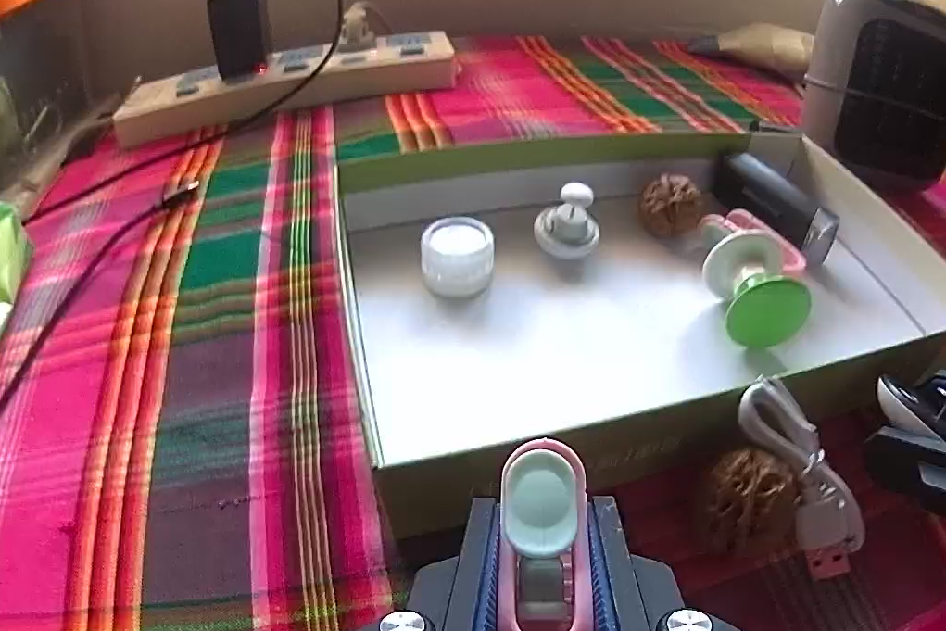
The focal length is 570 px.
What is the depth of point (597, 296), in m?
0.214
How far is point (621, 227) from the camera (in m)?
0.246
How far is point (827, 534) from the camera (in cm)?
13.3
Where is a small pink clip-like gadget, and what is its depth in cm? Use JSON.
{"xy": [542, 485], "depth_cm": 11.1}
